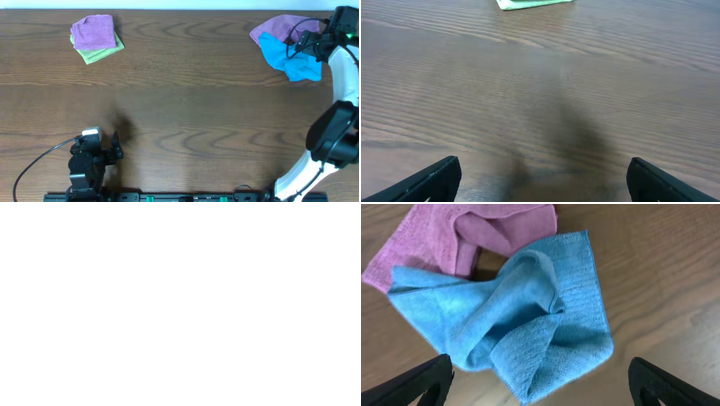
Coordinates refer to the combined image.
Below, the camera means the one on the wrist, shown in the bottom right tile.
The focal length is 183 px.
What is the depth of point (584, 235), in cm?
23.3
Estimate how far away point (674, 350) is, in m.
0.231
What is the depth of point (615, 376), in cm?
22.8
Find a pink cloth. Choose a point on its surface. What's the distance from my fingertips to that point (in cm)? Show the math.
Where the fingertips would meet: pixel (538, 371), depth ≈ 9.5 cm
Pink cloth: pixel (473, 232), depth ≈ 20.1 cm
Ahead = object depth − fingertip depth = 20.1 − 9.5 = 10.6 cm
Right of the fingertips ≈ -7.2 cm
Down from the fingertips ≈ -11.5 cm
Distance = √(ahead² + right² + down²) = √(10.6² + (-7.2)² + (-11.5)²) = 17.2 cm
